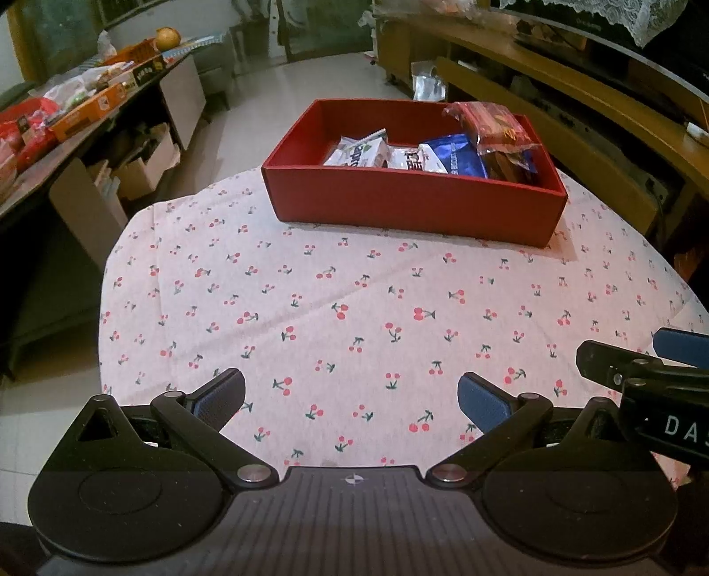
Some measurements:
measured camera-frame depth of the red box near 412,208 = 11.6 inches
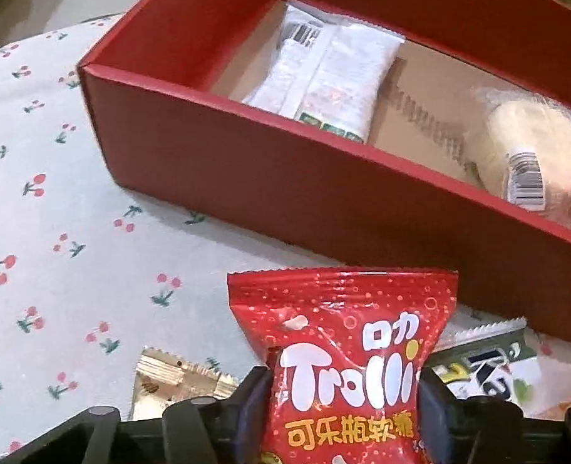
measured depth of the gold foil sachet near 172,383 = 6.4 inches
